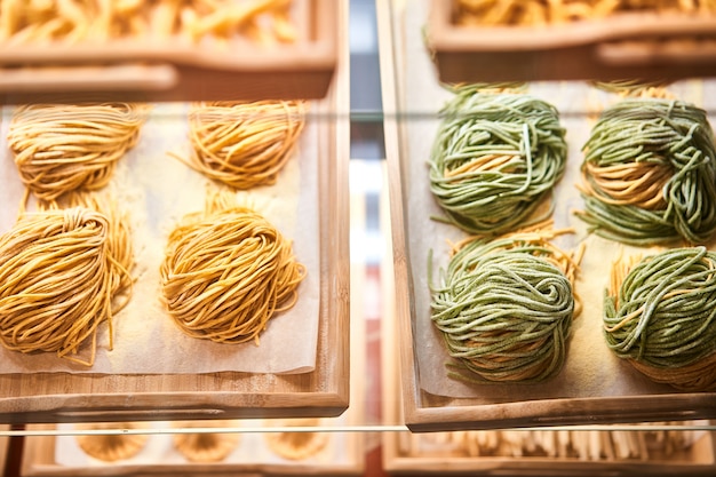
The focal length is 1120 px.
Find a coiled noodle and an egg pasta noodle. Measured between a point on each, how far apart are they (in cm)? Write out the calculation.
Coiled noodle: pixel (228, 272), depth ≈ 79.0 cm
Egg pasta noodle: pixel (507, 307), depth ≈ 76.4 cm
Difference across the image ≈ 19.4 cm
Depth difference = 79.0 - 76.4 = 2.6 cm
Straight-line distance = √(difference across the image² + depth difference²) = √(19.4² + 2.6²) = 19.6 cm
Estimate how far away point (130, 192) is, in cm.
85.2
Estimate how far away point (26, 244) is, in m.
0.782
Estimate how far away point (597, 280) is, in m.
0.834
